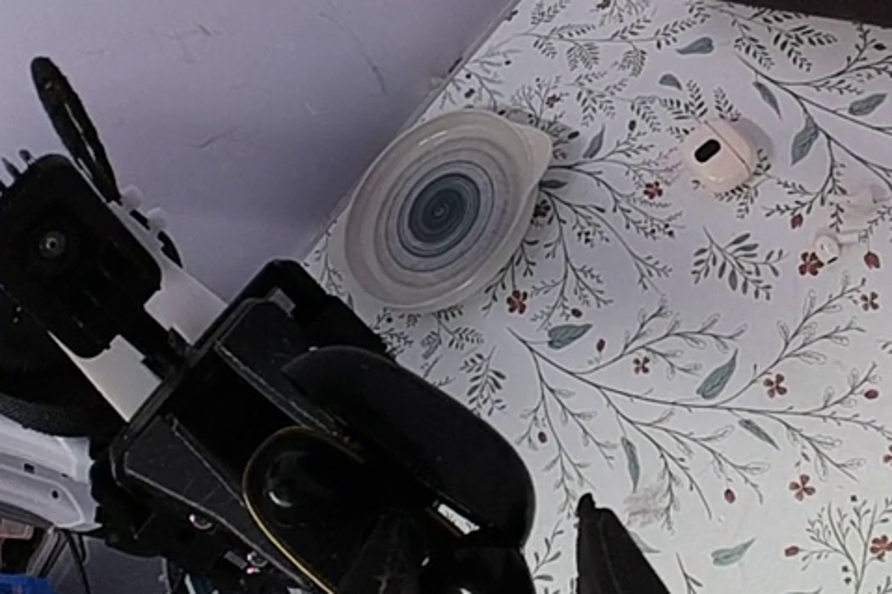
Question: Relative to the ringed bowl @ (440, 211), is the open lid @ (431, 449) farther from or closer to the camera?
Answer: closer

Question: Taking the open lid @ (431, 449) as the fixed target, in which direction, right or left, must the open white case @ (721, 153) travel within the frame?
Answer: left

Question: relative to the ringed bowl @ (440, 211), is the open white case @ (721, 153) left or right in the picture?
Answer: right

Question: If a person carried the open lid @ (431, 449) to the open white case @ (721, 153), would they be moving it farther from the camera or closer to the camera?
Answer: farther

